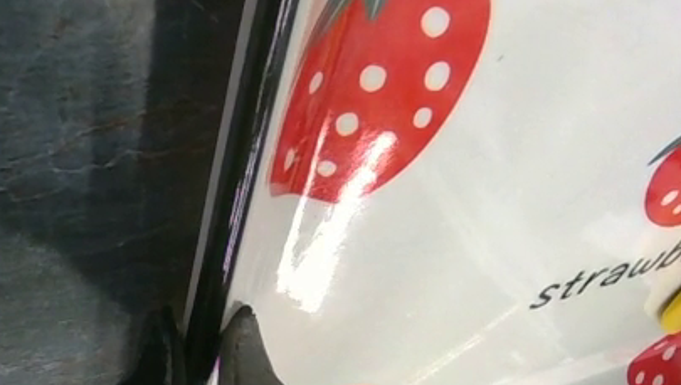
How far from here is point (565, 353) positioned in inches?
11.24

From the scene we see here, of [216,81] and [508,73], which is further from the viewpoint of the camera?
[508,73]

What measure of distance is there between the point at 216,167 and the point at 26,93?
3.6 centimetres

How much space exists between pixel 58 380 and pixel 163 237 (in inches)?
1.77

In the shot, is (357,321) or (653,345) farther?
(653,345)

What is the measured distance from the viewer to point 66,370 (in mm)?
145

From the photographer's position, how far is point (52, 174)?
0.350 ft

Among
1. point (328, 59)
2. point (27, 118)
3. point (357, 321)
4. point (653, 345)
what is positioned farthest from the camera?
point (653, 345)

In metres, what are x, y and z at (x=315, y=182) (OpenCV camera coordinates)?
(-0.005, -0.002, 0.139)

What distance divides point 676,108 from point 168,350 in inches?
5.38

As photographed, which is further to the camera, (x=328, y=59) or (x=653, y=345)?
(x=653, y=345)

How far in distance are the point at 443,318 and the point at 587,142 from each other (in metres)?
0.06

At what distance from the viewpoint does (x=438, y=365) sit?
237 mm

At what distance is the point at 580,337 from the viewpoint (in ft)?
0.92

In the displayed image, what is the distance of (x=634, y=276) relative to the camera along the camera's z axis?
10.24 inches

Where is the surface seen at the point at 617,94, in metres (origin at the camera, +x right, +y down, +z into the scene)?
(0.059, -0.021, 0.172)

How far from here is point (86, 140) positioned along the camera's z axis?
0.11 m

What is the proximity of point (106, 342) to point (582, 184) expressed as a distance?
12.3cm

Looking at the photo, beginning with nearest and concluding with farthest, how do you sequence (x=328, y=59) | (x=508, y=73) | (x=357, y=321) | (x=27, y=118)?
(x=27, y=118)
(x=328, y=59)
(x=508, y=73)
(x=357, y=321)

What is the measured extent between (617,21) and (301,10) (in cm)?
7.5

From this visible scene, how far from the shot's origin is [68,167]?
107 mm

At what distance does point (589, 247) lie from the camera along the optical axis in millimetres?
226

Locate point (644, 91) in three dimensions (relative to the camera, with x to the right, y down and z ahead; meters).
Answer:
(0.066, -0.022, 0.176)
